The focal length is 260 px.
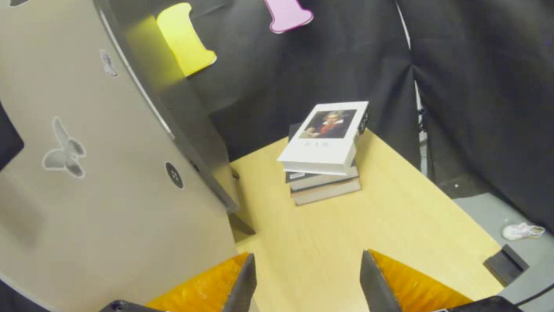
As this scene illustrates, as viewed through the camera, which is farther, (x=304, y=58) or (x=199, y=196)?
(x=304, y=58)

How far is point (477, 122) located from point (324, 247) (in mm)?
767

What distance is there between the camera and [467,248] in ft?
0.931

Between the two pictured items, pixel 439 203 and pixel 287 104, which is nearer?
pixel 439 203

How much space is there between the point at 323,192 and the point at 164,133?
0.333 metres

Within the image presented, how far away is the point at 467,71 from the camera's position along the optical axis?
0.626 meters

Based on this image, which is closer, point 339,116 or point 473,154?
point 339,116

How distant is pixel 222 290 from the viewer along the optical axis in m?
0.099

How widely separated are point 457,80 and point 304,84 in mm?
546

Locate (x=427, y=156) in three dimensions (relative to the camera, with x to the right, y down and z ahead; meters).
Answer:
(0.696, 0.002, 1.036)

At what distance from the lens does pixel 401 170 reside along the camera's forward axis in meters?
0.493

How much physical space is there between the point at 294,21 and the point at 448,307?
84.4 centimetres

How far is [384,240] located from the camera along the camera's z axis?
378mm

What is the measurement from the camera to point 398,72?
2.696 feet

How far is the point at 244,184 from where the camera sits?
2.238 ft

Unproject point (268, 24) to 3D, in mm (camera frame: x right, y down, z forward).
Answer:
(-37, -463, 695)

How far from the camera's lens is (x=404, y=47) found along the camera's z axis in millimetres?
789
